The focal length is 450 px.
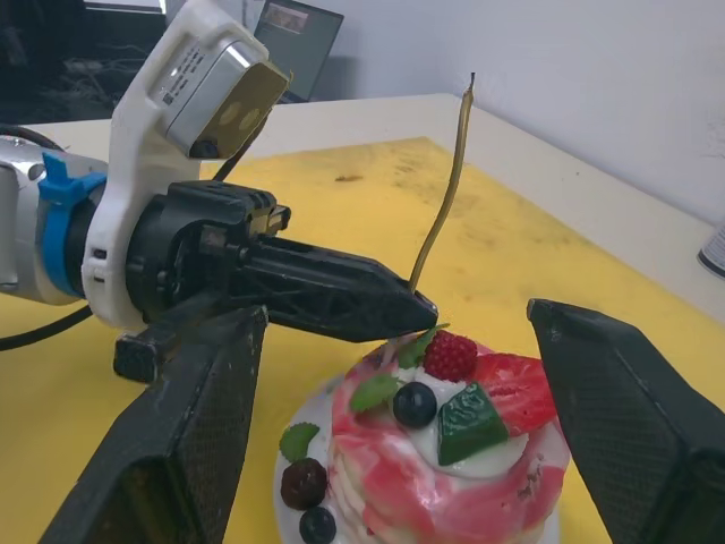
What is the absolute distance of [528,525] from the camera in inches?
5.71

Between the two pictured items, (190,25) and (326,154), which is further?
(326,154)

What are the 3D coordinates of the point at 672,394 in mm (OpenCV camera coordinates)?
(45, 19, 63)

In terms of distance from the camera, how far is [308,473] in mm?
177

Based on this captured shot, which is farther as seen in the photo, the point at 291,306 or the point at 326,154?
the point at 326,154

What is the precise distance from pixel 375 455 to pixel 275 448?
80mm

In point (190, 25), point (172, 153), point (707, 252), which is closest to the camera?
point (190, 25)

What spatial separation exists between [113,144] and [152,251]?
0.04 m

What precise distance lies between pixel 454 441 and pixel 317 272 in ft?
0.23

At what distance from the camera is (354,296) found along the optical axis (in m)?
0.15

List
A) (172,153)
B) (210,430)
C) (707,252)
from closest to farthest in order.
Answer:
(210,430) → (172,153) → (707,252)

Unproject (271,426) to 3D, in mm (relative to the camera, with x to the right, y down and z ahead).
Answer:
(-46, 79, 217)

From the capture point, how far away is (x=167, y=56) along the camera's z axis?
0.14 m

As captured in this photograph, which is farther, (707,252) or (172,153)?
(707,252)

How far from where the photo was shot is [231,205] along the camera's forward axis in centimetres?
15.1

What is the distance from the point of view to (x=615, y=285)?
1.164 feet

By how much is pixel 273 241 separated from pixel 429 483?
98mm

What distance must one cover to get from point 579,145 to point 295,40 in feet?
2.25

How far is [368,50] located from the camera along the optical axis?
37.57 inches

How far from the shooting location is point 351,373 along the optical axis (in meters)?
0.17

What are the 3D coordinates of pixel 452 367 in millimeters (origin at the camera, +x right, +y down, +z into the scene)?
(30, 34, 150)

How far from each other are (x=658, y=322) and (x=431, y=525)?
0.901ft

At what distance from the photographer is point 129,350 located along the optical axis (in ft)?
0.38
